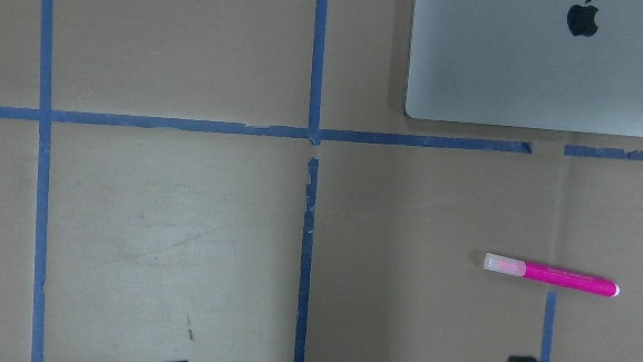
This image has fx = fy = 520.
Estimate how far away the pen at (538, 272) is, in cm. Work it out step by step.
Real size ≈ 13.6 cm
Edge pixels: (484, 260), (619, 290)
Apparent size = √((619 - 484)² + (290 - 260)²) = 138 px
Depth = focal length · real size / apparent size = 520 · 13.6 / 138 = 51.2 cm
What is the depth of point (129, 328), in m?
0.482
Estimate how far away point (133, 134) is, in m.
0.466
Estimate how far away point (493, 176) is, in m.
0.489
